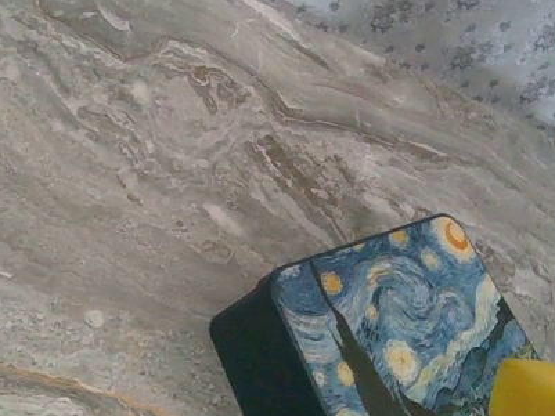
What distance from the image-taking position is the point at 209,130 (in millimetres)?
405

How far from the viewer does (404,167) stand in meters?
0.515

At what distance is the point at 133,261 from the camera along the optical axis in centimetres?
32.1

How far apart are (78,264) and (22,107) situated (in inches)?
4.36

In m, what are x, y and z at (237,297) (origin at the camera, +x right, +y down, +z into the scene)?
(-0.026, 0.057, 0.350)

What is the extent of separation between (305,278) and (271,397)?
2.55 inches

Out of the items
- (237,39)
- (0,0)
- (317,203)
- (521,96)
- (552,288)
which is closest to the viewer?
(0,0)

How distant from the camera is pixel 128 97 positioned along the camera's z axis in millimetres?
377

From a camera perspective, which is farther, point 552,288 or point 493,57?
point 493,57

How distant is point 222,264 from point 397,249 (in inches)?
4.35

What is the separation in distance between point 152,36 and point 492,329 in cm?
32.0

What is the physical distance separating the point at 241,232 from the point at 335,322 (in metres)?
0.115

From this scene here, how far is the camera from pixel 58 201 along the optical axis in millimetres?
312

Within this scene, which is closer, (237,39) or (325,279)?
(325,279)

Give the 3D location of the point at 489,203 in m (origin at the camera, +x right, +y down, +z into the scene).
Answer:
(0.209, -0.005, 0.561)

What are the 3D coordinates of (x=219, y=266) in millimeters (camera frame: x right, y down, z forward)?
(-38, 38, 353)

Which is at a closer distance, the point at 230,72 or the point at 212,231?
the point at 212,231

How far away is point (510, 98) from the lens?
69.0 centimetres

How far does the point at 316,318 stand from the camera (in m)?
0.279

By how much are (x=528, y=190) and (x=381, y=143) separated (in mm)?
207

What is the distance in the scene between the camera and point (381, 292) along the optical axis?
312mm

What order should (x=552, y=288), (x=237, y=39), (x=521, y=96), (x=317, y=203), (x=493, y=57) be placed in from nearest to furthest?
(x=317, y=203), (x=237, y=39), (x=552, y=288), (x=493, y=57), (x=521, y=96)

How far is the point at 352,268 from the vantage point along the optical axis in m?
0.308
